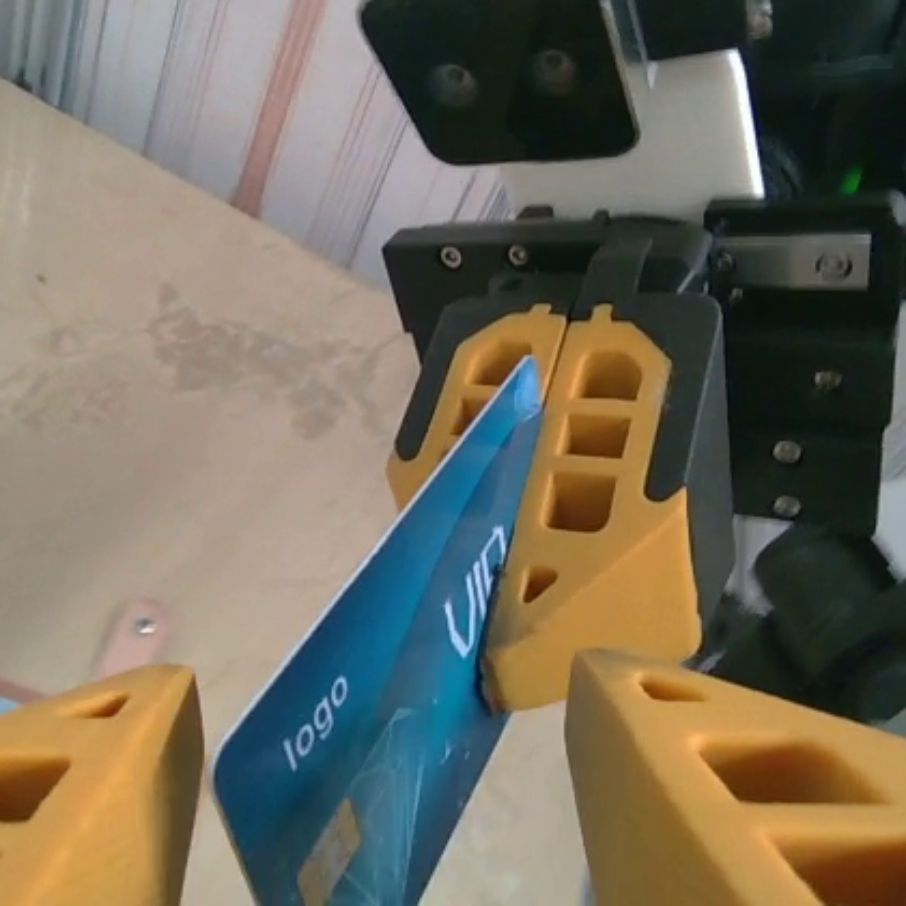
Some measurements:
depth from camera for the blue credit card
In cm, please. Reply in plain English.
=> 9.9 cm, roughly.
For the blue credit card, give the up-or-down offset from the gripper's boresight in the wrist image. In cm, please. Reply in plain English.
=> That's 1.2 cm down, gripper frame.
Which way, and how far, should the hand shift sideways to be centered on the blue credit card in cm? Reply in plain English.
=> Should be 0.3 cm to the left.
